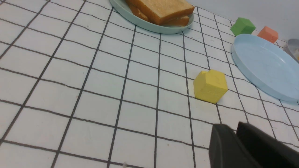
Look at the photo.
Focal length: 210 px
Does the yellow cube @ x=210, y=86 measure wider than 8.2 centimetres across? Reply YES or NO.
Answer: NO.
